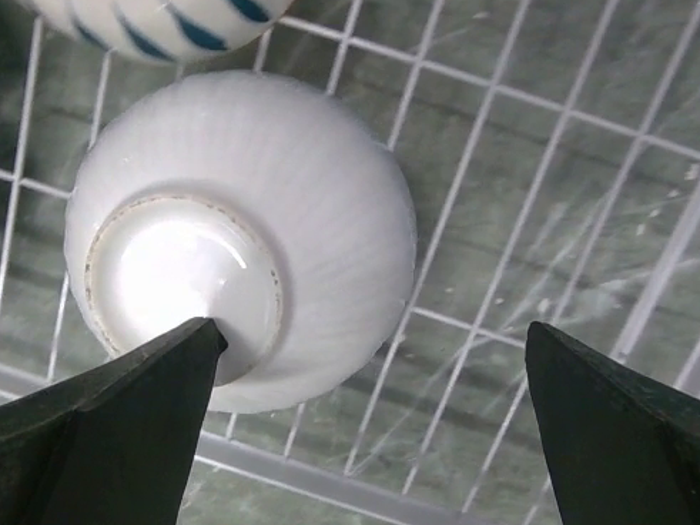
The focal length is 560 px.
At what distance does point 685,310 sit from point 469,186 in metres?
0.111

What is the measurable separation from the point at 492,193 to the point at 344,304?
0.110m

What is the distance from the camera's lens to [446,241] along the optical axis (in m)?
0.246

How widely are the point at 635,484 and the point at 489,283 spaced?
163mm

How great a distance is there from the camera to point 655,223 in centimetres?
23.1

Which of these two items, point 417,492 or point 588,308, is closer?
point 588,308

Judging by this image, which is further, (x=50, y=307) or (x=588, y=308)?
(x=50, y=307)

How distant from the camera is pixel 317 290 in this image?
0.152 metres

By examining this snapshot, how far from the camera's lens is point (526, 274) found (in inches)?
9.63

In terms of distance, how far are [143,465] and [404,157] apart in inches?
6.68

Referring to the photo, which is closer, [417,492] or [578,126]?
[578,126]

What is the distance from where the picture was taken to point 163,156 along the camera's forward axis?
0.151 meters

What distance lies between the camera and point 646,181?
0.744 ft

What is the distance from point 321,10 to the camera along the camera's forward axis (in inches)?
8.96

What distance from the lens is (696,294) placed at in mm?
236

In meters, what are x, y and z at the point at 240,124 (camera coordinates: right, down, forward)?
(-0.029, -0.037, 0.150)

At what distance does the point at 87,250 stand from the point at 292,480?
12.8 cm

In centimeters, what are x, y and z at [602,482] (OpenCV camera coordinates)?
(4.7, 4.1, 10.1)

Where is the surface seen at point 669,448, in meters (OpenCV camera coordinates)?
(0.047, 0.027, 0.079)

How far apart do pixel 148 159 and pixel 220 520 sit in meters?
0.228

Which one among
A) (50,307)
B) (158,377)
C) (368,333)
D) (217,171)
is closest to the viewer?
(158,377)

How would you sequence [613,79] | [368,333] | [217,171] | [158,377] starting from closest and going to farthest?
[158,377], [217,171], [368,333], [613,79]

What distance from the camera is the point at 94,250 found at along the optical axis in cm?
15.0
